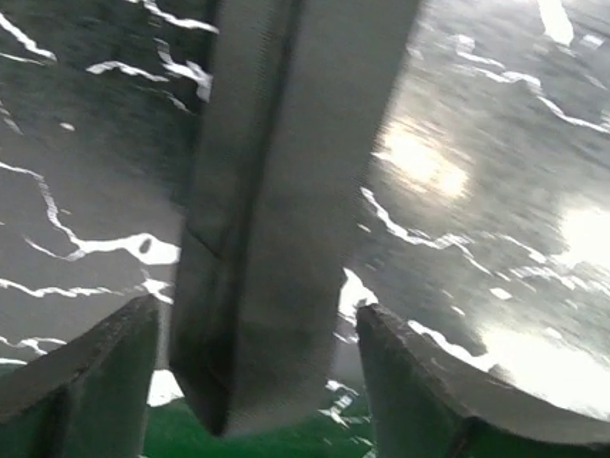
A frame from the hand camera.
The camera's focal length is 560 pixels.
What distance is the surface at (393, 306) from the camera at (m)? 0.195 m
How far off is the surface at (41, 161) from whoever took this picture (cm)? 15.8 cm
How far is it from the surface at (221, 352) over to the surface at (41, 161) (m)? 0.079 m
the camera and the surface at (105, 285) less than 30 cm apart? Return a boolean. True
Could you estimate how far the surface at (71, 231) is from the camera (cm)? 17.0 cm
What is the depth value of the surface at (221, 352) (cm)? 17.4 cm
